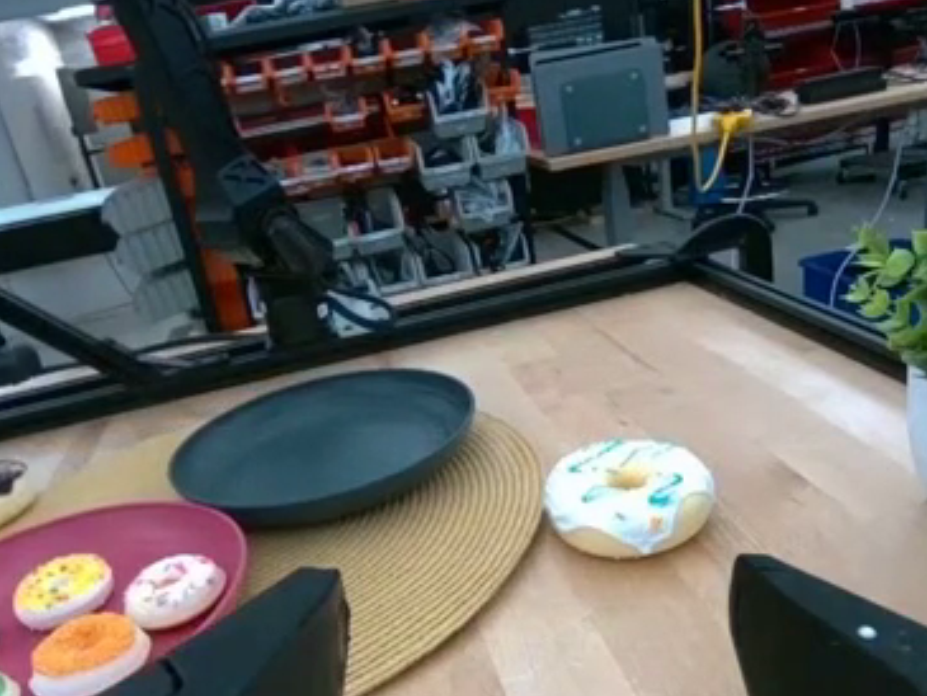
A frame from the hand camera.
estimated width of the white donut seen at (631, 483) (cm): 7.8
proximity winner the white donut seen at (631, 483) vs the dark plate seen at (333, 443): white donut
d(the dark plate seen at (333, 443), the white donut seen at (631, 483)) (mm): 231
